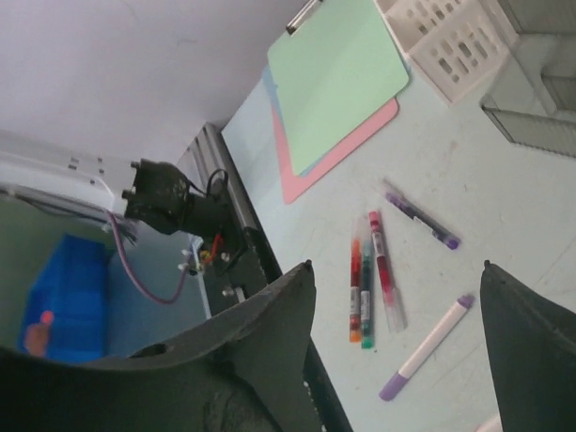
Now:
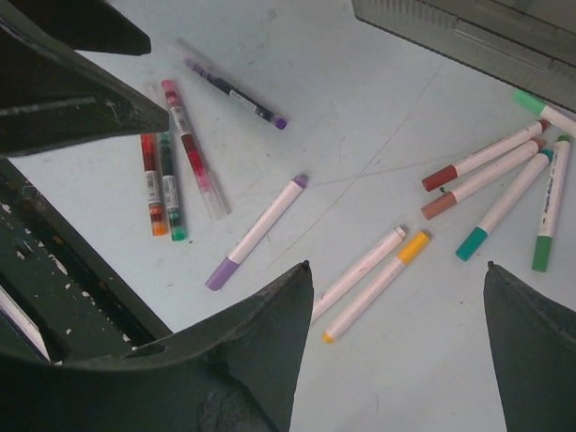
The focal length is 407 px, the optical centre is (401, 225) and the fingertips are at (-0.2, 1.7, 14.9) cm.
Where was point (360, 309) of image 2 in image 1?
out of view
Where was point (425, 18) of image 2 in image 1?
[565, 135]
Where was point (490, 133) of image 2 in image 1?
out of view
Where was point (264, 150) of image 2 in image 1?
[438, 270]
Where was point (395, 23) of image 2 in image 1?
[546, 142]
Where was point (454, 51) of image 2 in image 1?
out of view
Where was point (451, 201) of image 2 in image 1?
out of view
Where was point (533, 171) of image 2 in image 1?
out of view
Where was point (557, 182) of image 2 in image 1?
out of view
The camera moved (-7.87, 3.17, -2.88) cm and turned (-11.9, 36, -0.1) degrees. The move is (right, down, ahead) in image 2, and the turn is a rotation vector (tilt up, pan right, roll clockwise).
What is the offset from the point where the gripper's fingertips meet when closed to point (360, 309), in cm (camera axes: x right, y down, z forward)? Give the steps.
Same point in image 1: out of view, so can't triangulate
Estimated depth ≈ 34.0 cm
Right of the camera = (x - centre x) · depth / focal length = (360 - 401) · 34.0 / 407 = -3.4 cm
Down from the camera = (y - centre y) · depth / focal length = (309 - 225) · 34.0 / 407 = 7.0 cm
Offset = (right, down, depth) - fingertips = (-3.4, 7.0, 34.0) - (-0.2, 1.7, 14.9) = (-3.2, 5.3, 19.1) cm
Would the fingertips close on that exact spot? no
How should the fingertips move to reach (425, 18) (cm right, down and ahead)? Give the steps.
Same point in image 1: (565, 135)
Lens distortion: small
Corrected for the turn = (565, 135) rotated by (11.9, -36, 0.1) degrees = (300, 45)
Disparity in x = 300 - 425 = -125 px
Pixels from centre = 300 - 401 = -101 px
Depth = (focal length · move right - pixels from centre · move ahead) / disparity = (407 · (-7.87) - (-101) · (-2.88)) / (-125) = (-3203.09 - 290.88) / (-125) = -3493.97 / (-125) = 28.0 cm
Right of the camera ≈ 1.6 cm
Down from the camera ≈ -14.5 cm
Offset = (right, down, depth) - fingertips = (1.6, -14.5, 28.0) - (-0.2, 1.7, 14.9) = (1.8, -16.2, 13.1) cm
Would the fingertips close on that exact spot? no
